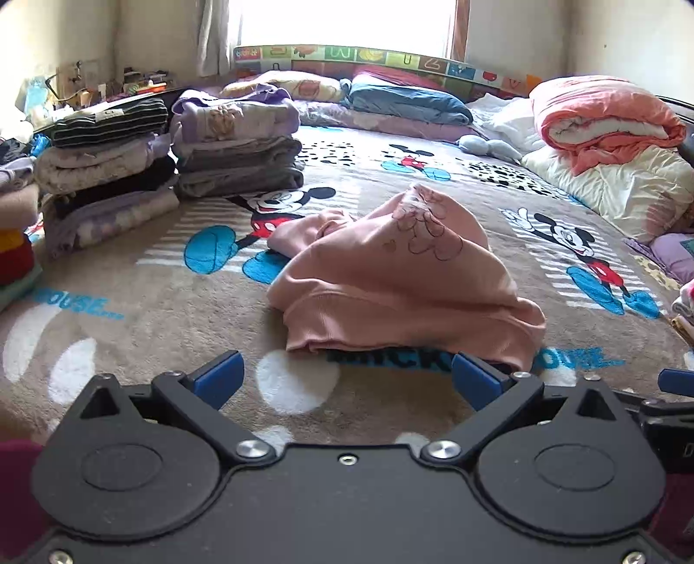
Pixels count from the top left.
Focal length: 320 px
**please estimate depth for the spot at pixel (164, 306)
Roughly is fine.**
around 32 cm

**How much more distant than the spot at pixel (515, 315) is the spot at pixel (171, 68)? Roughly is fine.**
around 119 cm

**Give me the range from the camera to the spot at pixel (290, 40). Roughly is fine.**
around 150 cm

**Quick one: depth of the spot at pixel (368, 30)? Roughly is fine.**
around 148 cm

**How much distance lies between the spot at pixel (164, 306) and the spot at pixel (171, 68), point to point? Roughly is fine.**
around 202 cm

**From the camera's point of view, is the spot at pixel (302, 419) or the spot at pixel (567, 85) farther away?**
the spot at pixel (567, 85)

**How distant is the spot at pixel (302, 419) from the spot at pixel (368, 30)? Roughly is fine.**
around 201 cm

